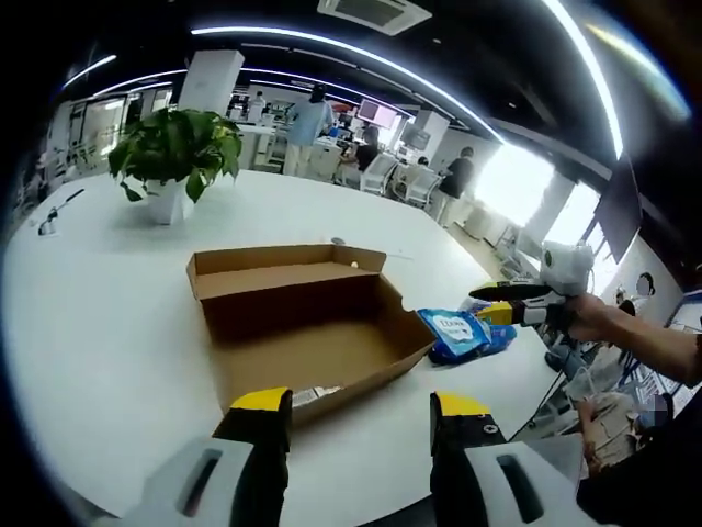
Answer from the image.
Prompt: I'd like the distance from the camera to the blue wipes pack at pixel 459,333. (Unit: cm) A rough figure will do.
Response: 43

Prompt: How far is pixel 377,244 from where the picture was taken in cm? A rough figure will do.
Response: 70

Prompt: Check whether the distance from the camera to the open shoe box at pixel 313,329 is below 27 cm.
Response: No

Prompt: depth from camera for pixel 417,396
(Unit: cm) A rough figure will do.
Response: 33

Prompt: Is pixel 234,411 at less than 4 cm from the camera?
Response: No

Prompt: For this image, determine the depth of pixel 212,296. (Unit: cm) A rough figure will do.
Response: 23

